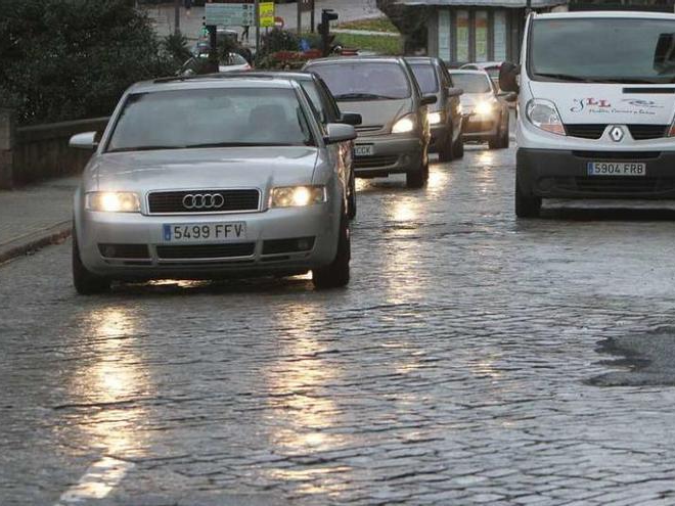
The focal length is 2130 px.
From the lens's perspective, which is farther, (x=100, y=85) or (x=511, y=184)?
(x=100, y=85)

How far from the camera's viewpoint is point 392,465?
7.50 meters

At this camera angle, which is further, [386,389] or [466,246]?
[466,246]

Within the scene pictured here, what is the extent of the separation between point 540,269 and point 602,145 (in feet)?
16.9

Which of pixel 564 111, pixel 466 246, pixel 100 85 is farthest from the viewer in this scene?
pixel 100 85

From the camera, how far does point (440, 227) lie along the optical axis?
19459 mm

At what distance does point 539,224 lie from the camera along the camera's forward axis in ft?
64.3

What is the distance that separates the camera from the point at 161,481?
7.25 meters

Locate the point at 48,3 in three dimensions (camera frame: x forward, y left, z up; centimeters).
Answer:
(3168, 429, 371)

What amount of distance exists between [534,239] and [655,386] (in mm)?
8491

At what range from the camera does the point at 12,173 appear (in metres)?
24.8

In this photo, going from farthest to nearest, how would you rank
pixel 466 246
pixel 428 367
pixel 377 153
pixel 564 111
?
1. pixel 377 153
2. pixel 564 111
3. pixel 466 246
4. pixel 428 367

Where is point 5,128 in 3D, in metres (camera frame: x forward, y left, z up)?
(24.56, 3.82, 1.44)

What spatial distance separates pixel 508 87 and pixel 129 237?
9.04 meters

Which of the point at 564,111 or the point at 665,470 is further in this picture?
the point at 564,111

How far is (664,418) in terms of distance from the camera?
846 cm

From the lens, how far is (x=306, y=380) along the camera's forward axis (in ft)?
31.5

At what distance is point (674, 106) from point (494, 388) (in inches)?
444

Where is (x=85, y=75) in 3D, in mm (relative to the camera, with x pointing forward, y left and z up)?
(31983, 3781, 2669)

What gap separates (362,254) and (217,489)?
31.1 ft

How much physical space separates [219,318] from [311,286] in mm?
1875

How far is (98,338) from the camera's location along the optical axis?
11.4 meters

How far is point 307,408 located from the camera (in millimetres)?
8815
